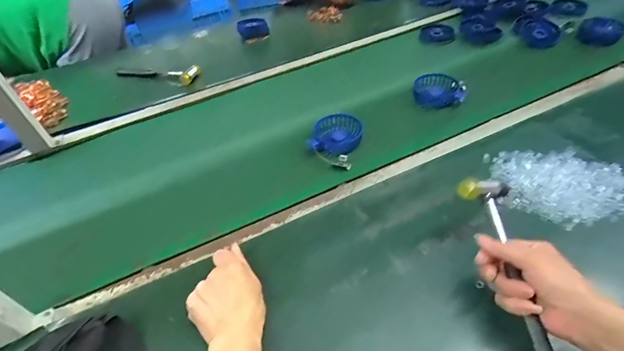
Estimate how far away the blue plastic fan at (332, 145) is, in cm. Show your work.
Endpoints: (352, 115), (332, 166)
Actual size ≈ 10.2 cm
Size in pixels = √((352 − 332)² + (166 − 115)²) = 55 px
Focal length ≈ 360 px
Depth = focal length × actual size ÷ size in pixels = 360 × 10.2 ÷ 55 = 66.8 cm
